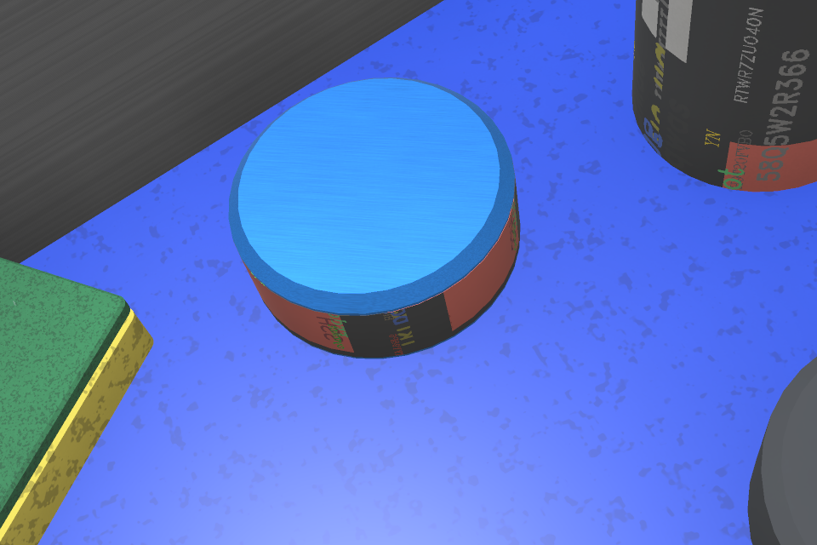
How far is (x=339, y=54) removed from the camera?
0.382m

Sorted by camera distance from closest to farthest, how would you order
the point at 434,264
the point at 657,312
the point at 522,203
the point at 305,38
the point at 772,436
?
the point at 772,436 < the point at 434,264 < the point at 657,312 < the point at 522,203 < the point at 305,38

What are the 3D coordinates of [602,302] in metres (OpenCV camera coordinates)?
(0.058, 0.009, 0.319)

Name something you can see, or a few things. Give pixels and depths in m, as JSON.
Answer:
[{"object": "can", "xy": [378, 216], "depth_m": 0.304}]

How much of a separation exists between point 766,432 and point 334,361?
126 mm

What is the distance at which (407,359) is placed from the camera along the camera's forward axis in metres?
0.318

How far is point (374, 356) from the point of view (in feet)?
1.030

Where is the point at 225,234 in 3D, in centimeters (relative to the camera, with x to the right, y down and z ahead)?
(-6.0, -1.2, 35.2)

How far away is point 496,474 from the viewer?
29.5 cm

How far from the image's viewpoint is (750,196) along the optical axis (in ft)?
1.085

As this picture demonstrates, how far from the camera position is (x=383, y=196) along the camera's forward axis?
307 mm

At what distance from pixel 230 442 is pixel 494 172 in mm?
109

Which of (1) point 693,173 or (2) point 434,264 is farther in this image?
(1) point 693,173

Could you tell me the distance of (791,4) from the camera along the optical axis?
26.0cm

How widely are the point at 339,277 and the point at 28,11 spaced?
4.45 inches

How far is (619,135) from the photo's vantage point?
35.0cm

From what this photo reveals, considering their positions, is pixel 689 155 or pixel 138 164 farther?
pixel 138 164

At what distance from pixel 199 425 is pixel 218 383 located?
0.014 m
